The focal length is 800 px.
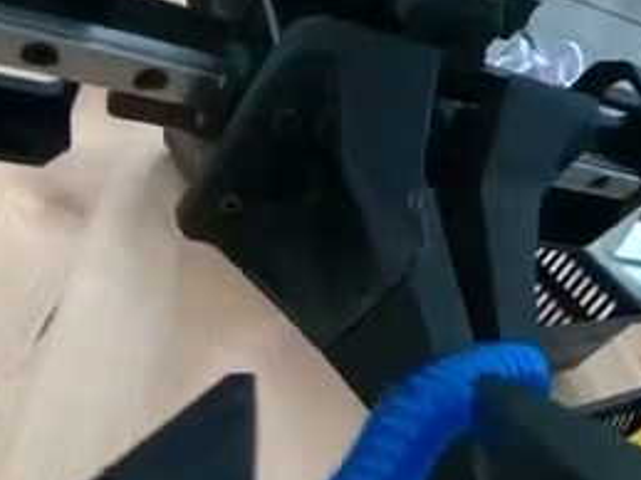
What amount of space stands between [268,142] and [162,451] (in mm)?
82

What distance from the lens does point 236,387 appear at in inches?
3.91

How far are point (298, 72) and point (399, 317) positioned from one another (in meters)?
0.045

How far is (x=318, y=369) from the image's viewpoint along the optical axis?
380mm

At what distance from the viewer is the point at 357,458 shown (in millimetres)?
106

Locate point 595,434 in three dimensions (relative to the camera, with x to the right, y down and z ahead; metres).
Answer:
(0.029, 0.020, 0.084)

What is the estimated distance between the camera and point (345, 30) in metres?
0.139

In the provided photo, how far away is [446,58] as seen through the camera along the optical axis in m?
0.176

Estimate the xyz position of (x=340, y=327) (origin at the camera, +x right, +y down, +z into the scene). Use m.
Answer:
(0.003, 0.016, 0.148)

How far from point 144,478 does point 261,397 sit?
284mm

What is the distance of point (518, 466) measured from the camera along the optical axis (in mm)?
89

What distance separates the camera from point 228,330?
1.249 ft

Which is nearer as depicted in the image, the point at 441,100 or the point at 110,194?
the point at 441,100

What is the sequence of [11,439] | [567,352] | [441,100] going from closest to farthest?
1. [441,100]
2. [11,439]
3. [567,352]

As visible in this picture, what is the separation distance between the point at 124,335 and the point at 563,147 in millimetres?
240

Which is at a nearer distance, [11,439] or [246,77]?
[246,77]

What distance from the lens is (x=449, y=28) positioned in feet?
0.576

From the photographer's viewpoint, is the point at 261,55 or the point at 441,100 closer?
the point at 261,55

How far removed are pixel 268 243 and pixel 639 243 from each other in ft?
1.579

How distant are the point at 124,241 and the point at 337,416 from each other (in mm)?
141

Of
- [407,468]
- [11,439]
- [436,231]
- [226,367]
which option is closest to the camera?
[407,468]

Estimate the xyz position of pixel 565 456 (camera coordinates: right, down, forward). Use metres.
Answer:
(0.024, 0.021, 0.078)

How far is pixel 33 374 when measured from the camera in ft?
1.043
